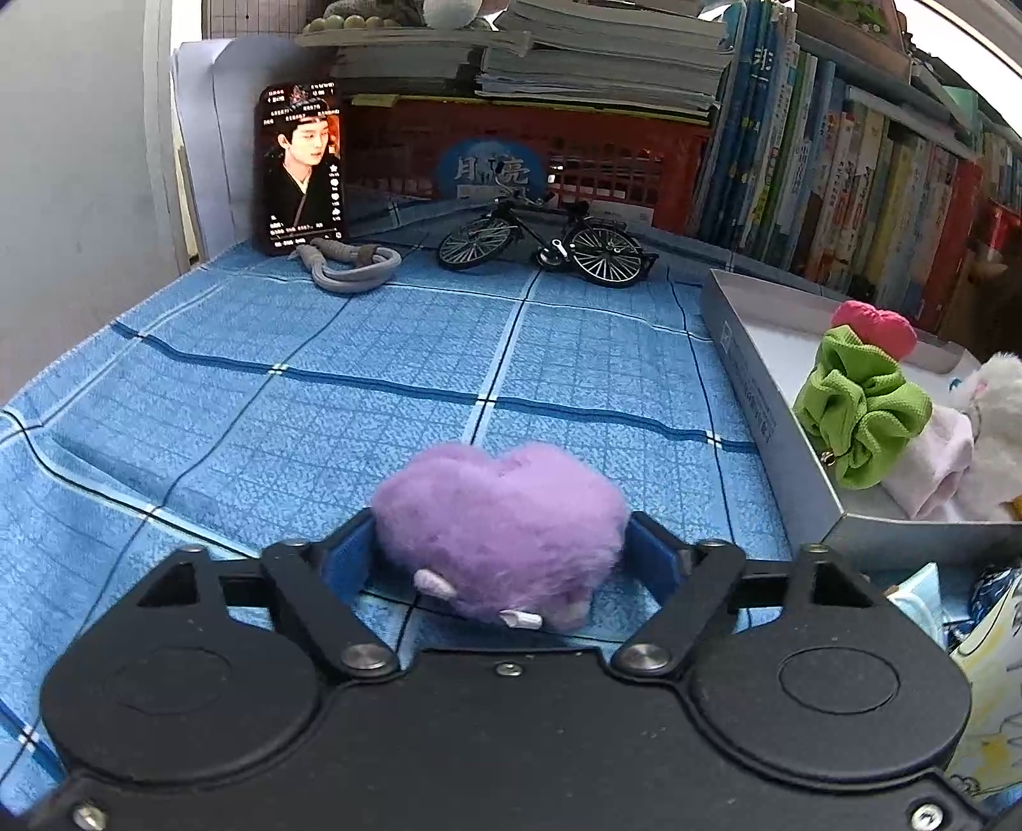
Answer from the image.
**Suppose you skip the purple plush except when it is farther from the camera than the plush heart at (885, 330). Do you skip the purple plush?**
Yes

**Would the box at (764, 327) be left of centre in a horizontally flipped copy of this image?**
Yes

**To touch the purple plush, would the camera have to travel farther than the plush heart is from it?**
No

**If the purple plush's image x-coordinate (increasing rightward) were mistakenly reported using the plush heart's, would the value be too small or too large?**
Too large

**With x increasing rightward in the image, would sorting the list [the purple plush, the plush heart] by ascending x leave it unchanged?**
Yes

